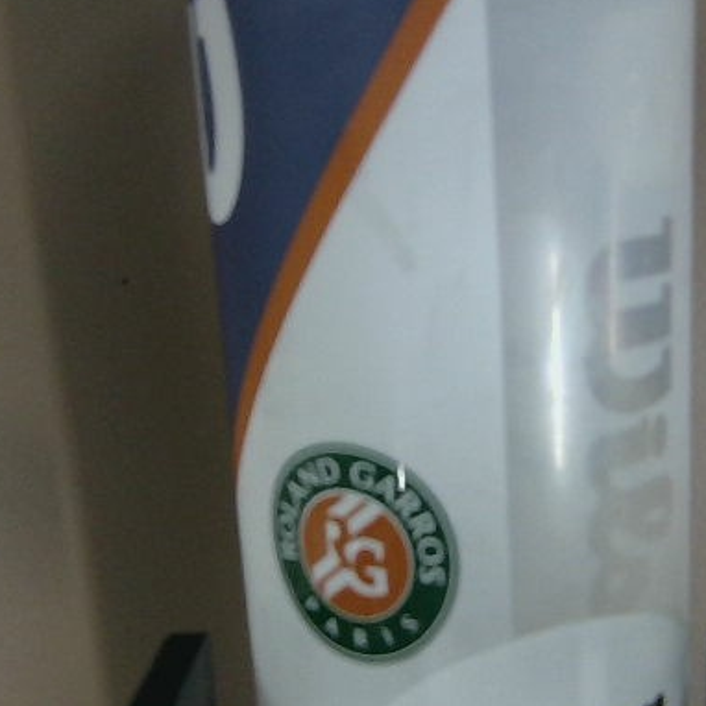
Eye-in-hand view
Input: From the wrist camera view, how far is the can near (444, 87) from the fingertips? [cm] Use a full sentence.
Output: Right now, the can near (444, 87) is 10.7 centimeters from the gripper tips.
